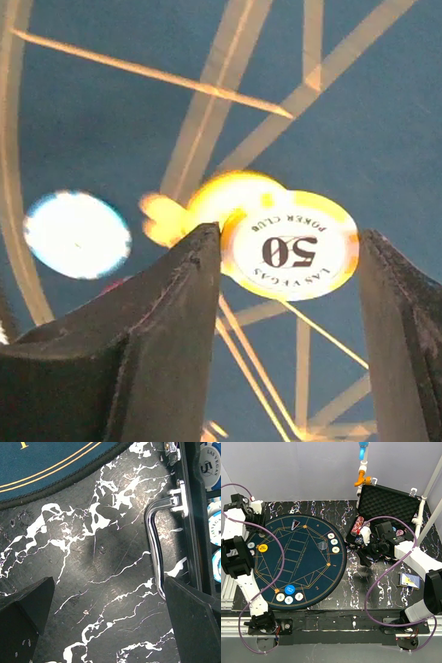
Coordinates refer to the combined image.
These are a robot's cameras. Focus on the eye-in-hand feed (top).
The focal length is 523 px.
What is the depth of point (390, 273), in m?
0.10
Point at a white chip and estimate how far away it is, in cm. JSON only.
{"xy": [75, 234], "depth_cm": 23.0}
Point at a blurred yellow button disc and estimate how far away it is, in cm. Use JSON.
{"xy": [224, 196], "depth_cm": 22.9}
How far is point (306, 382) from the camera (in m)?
0.29
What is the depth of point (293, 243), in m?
0.14
